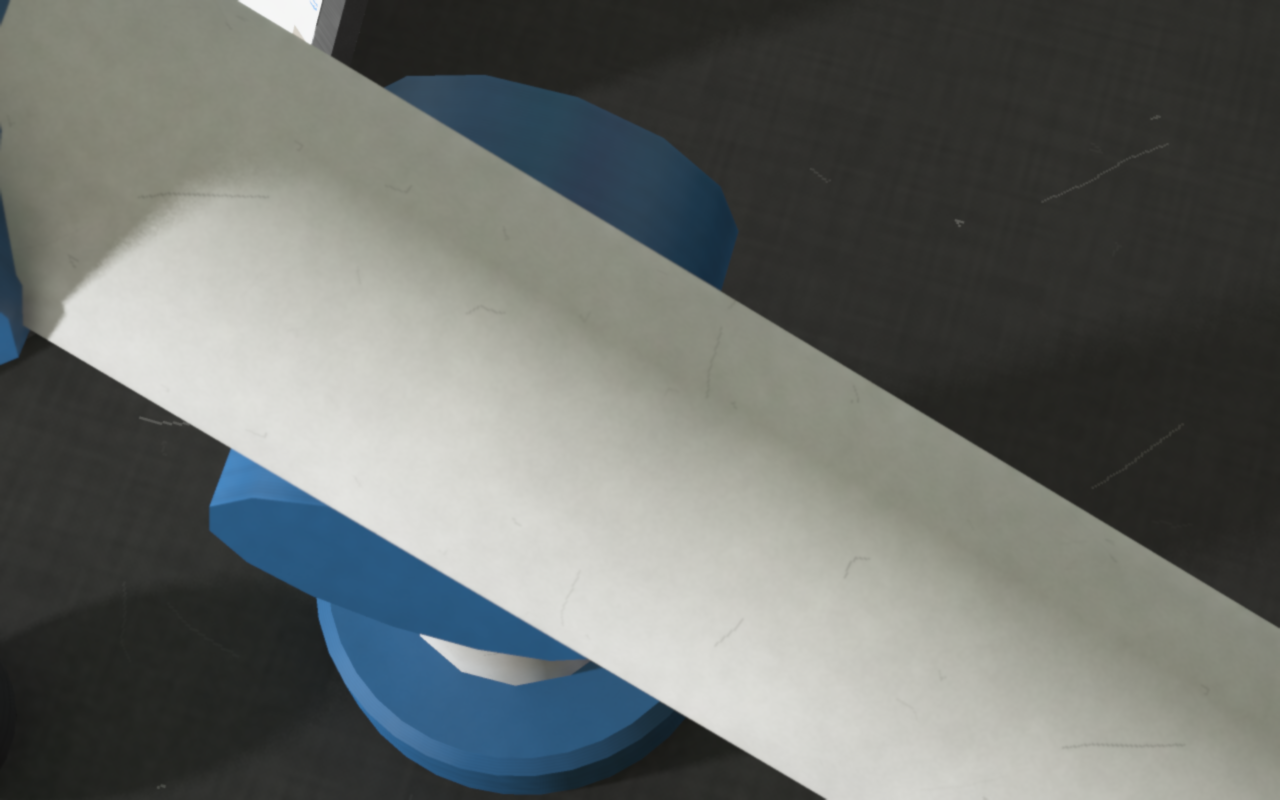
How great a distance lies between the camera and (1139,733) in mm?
336

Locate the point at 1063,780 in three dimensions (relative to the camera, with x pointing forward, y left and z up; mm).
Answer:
(336, -68, -61)

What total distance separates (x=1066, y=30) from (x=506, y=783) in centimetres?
29.9

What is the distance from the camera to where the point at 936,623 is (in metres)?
0.333

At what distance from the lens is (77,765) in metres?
0.586

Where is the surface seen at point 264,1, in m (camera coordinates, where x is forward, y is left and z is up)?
(0.618, 0.111, 0.118)

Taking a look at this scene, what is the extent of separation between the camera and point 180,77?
0.329 metres

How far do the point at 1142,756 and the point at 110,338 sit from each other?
179 millimetres

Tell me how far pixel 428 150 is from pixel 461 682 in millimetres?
245

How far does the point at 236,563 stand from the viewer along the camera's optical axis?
1.989ft

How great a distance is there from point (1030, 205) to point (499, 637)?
273 millimetres

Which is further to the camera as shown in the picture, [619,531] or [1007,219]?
[1007,219]

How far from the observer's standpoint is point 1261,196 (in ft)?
2.115

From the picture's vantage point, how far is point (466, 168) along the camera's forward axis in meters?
0.343

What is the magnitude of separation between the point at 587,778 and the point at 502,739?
0.032 m

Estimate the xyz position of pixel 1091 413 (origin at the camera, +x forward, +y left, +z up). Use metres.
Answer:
(0.620, -0.134, -0.004)

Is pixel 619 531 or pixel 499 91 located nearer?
pixel 619 531

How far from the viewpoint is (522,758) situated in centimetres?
55.0

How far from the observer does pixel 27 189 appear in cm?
32.6

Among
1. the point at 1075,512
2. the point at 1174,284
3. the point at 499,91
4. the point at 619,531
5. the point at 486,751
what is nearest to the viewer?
the point at 619,531

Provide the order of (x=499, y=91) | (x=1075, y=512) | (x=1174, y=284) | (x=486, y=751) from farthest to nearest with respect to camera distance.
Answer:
1. (x=1174, y=284)
2. (x=486, y=751)
3. (x=499, y=91)
4. (x=1075, y=512)

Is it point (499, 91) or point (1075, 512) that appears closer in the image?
point (1075, 512)

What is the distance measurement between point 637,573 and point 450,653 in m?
0.221
